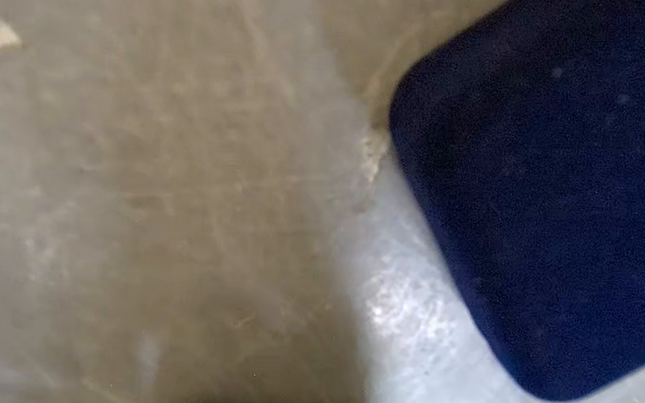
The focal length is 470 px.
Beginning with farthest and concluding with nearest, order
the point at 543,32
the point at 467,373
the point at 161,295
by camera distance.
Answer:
1. the point at 467,373
2. the point at 161,295
3. the point at 543,32

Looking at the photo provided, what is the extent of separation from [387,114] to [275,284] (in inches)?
1.41

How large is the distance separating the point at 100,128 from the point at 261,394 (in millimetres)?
62

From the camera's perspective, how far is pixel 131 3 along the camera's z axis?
0.069 meters

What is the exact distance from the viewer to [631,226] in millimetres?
71

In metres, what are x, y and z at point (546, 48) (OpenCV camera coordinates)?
(0.026, -0.017, 0.062)

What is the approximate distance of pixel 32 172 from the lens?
0.074 m

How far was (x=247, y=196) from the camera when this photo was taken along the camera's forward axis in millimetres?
83

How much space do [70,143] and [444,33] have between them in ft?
0.208

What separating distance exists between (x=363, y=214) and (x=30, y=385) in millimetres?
75

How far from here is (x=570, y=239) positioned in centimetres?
7.0

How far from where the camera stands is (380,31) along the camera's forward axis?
7.9cm

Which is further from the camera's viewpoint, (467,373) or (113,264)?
(467,373)

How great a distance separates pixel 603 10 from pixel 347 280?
0.181ft

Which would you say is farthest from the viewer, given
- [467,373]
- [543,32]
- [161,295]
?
[467,373]

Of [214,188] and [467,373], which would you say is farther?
[467,373]

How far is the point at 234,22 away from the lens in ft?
0.240

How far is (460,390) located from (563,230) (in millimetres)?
55

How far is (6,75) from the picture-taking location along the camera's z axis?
68mm

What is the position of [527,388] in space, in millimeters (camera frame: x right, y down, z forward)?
(34, 30, 83)

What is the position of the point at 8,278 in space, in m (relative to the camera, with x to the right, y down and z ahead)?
(-0.058, 0.013, 0.079)

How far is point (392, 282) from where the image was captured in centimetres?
9.6
